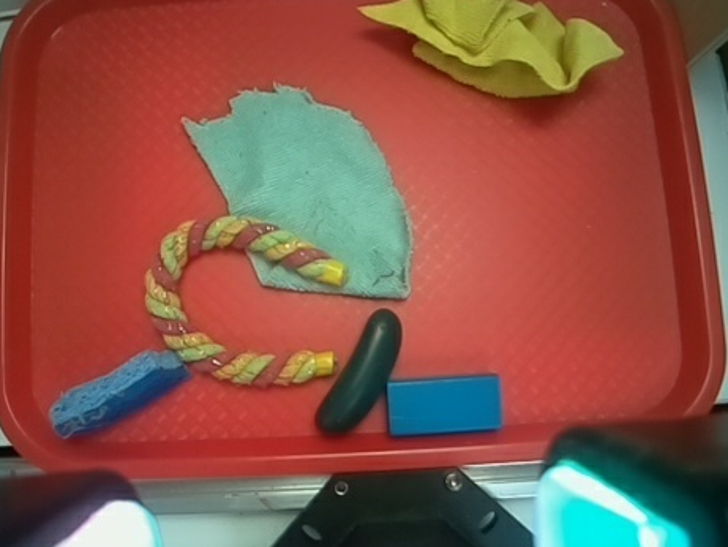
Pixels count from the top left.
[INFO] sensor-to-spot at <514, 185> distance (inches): 12.5
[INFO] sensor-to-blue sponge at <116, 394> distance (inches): 10.6
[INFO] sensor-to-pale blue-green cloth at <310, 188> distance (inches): 12.1
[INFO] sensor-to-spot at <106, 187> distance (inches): 12.0
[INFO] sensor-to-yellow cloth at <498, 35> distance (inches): 11.6
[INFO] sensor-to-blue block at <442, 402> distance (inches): 11.0
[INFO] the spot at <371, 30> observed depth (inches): 13.0
